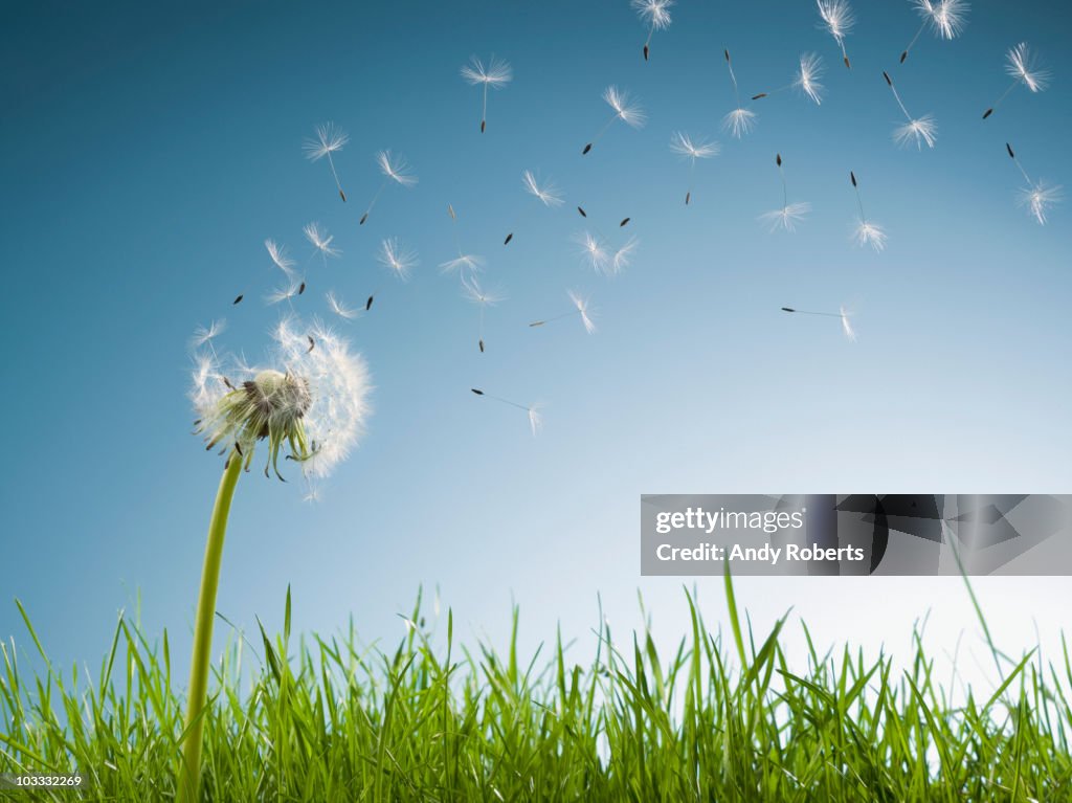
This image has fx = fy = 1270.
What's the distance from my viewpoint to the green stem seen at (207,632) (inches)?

The green stem seen at (207,632) lies at roughly 12.4 in from the camera.

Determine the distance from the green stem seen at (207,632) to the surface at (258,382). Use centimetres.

The Euclidean distance from the green stem seen at (207,632) to the surface at (258,382) measures 6.7 cm.

